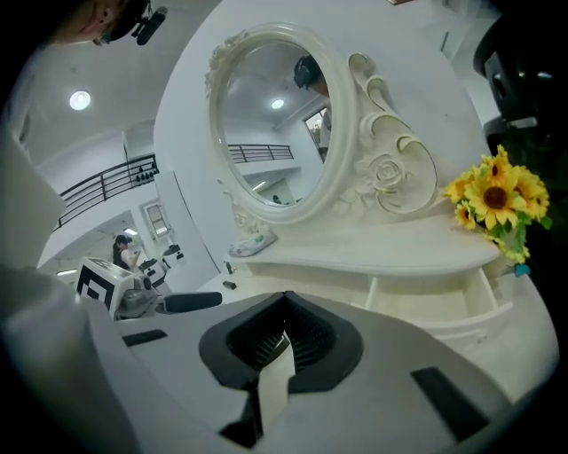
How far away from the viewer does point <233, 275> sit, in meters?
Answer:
Looks like 0.551 m.
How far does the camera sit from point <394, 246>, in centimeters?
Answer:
Roughly 16.2 cm.
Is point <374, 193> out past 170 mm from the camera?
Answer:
yes
